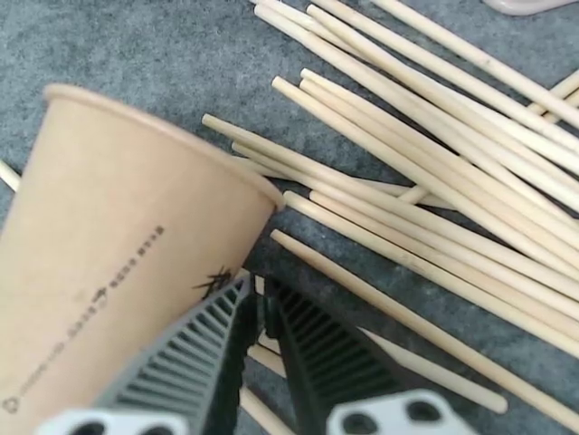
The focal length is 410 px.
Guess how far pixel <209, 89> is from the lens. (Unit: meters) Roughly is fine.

0.18

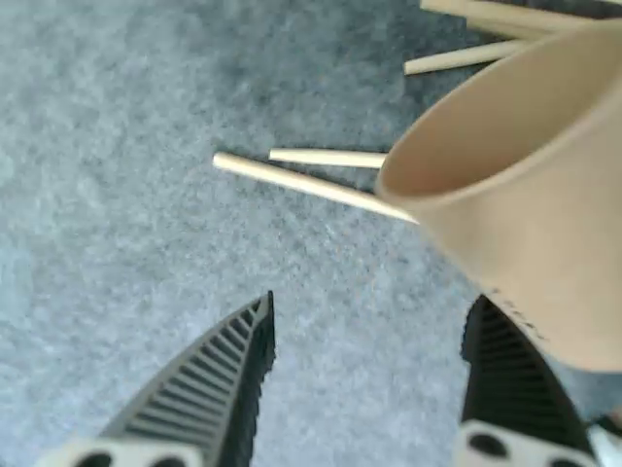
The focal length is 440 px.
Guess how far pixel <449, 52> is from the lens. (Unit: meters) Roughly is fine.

0.16

